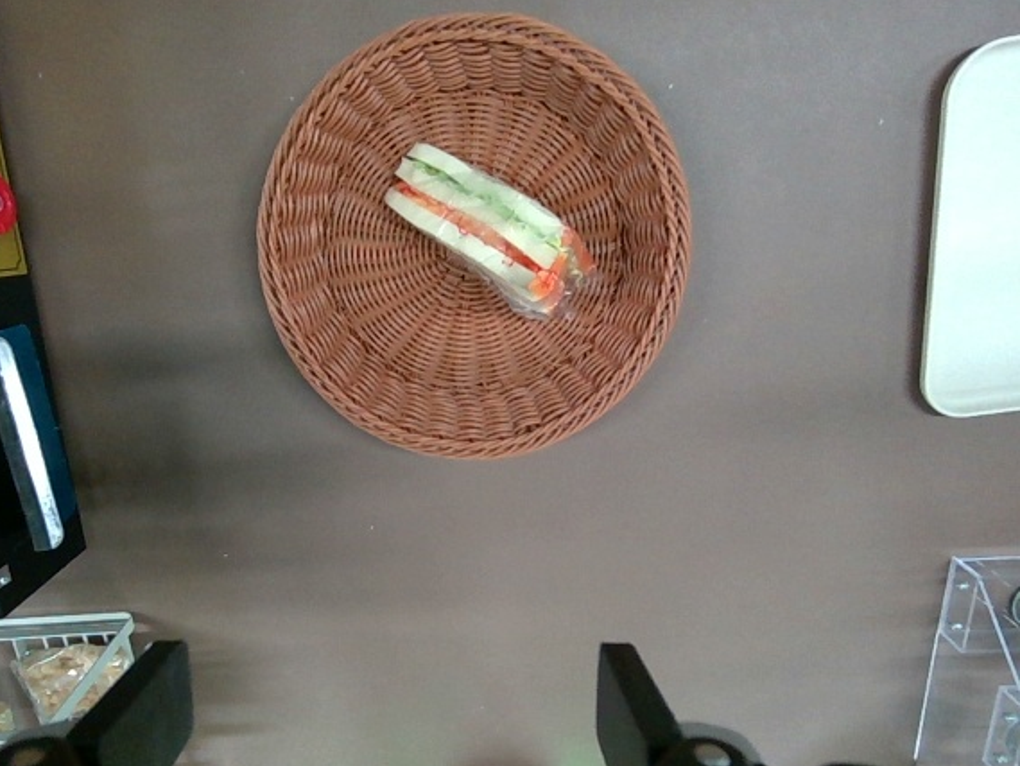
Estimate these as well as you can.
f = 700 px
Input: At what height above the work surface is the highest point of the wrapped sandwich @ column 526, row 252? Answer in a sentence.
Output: Its top is 5.1 in up.
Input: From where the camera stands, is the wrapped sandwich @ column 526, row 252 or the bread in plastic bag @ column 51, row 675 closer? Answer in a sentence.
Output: The nearer one is the wrapped sandwich.
